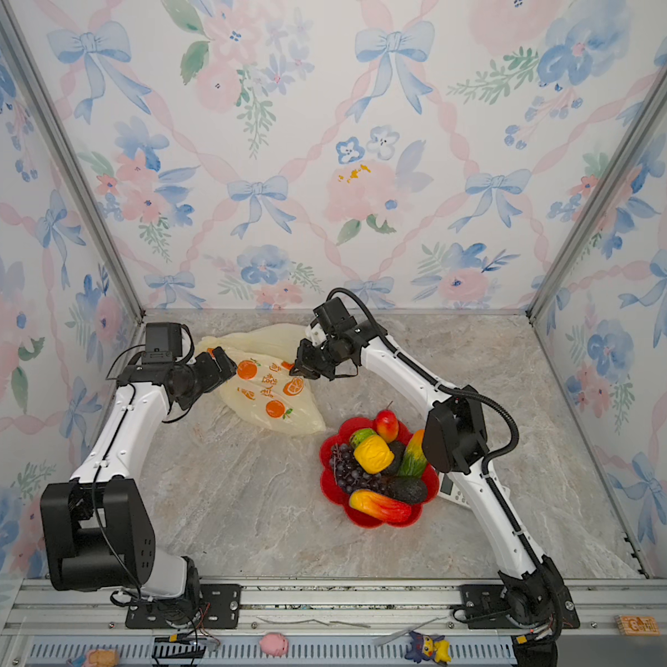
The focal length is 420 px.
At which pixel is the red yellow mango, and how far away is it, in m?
(373, 503), 0.810 m
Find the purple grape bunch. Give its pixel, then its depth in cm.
(348, 472), 88.3 cm
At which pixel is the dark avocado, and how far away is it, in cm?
(410, 488), 82.9 cm
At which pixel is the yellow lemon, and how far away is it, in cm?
(374, 455), 83.3 cm
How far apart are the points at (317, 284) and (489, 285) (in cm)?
50.8
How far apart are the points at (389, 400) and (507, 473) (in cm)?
31.1
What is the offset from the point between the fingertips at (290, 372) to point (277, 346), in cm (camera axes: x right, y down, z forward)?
-3.7, -6.4, 6.2
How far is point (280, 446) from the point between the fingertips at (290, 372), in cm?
17.4
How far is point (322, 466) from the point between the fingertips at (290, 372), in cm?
23.4
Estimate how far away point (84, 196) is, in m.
0.961
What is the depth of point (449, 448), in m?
0.647
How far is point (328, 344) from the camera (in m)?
0.877
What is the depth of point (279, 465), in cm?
93.7
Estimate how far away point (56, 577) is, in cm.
43.5
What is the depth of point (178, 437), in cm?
98.2
